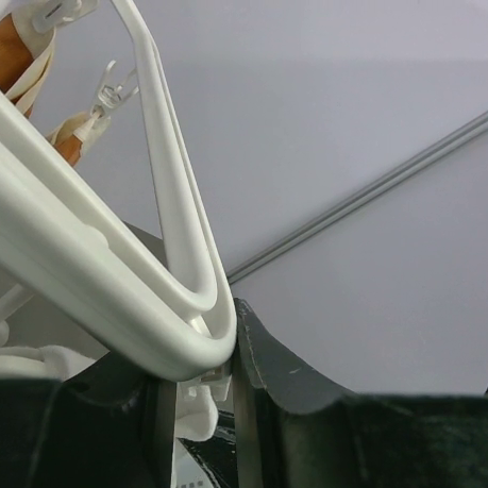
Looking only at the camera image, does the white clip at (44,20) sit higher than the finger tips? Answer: Yes
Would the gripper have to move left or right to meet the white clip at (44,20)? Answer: Left
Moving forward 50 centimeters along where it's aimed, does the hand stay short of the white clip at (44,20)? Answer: No
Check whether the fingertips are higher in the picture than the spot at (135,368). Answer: Yes
